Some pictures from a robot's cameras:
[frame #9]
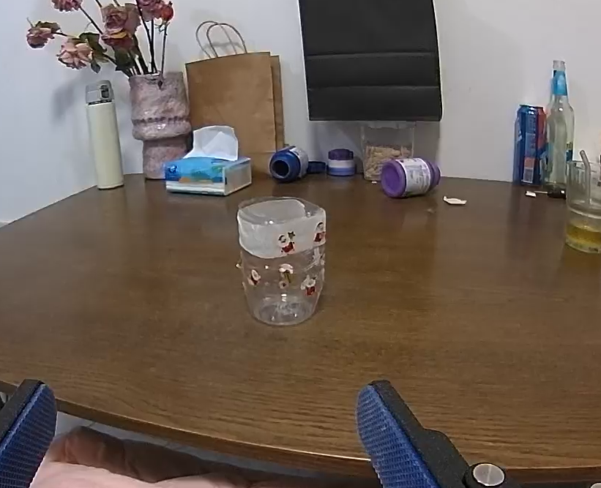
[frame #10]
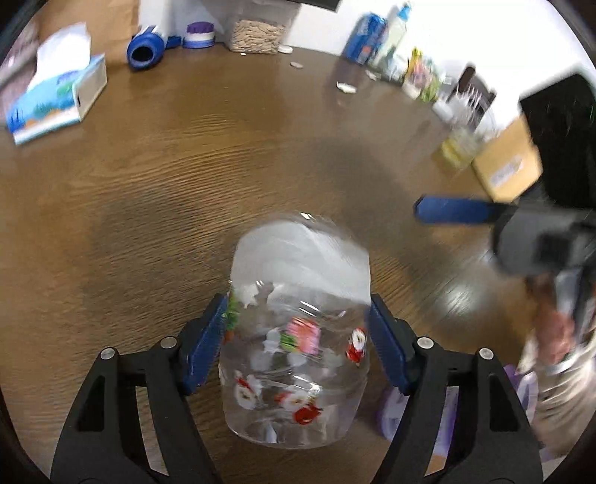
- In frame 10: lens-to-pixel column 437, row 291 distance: 6.3 in.
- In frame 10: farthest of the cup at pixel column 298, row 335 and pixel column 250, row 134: Pixel column 250, row 134.
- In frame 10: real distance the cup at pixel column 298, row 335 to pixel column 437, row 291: 5.5 in.
